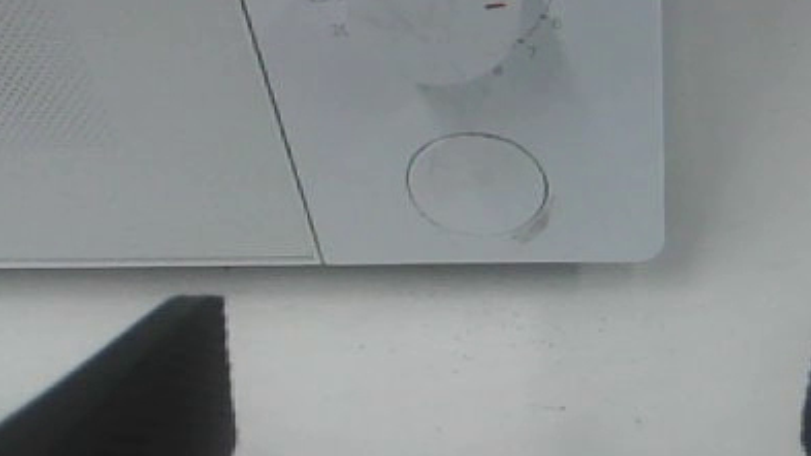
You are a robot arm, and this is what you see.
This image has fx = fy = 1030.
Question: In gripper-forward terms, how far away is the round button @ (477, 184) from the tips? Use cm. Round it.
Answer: 13

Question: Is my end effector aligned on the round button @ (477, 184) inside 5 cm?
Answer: Yes.

